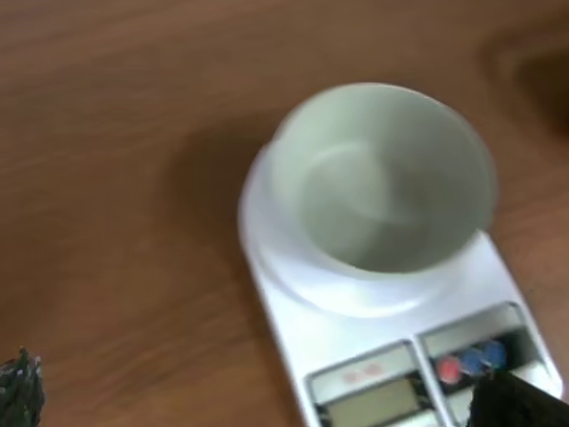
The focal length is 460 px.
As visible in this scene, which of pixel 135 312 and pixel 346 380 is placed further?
pixel 135 312

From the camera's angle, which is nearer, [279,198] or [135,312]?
[279,198]

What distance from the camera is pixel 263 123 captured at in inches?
14.60

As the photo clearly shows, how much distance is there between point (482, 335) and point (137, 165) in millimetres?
266

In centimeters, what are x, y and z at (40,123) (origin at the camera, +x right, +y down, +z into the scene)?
(-19.6, -7.2, 36.3)

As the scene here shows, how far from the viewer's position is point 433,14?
0.431m

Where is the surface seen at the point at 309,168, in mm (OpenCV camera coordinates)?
(16, -29, 300)

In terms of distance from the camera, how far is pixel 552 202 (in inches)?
13.74

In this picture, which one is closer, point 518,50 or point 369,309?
point 369,309

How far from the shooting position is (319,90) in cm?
38.7

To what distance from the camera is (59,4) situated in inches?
16.55

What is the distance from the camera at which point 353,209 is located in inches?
11.53

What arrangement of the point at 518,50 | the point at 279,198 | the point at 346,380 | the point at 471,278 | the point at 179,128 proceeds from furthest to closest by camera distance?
the point at 518,50, the point at 179,128, the point at 471,278, the point at 346,380, the point at 279,198

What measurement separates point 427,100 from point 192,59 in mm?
214

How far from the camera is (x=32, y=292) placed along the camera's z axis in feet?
0.994

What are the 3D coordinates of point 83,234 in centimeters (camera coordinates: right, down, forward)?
(-14.4, 1.5, 32.3)

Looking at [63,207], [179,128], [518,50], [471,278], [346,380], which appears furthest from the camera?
[518,50]

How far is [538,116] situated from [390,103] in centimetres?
17.4

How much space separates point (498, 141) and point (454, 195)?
119 millimetres

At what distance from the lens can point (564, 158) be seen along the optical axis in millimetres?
367

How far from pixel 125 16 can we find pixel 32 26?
0.275 ft

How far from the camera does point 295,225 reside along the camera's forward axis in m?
0.239

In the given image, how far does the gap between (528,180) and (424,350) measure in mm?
168
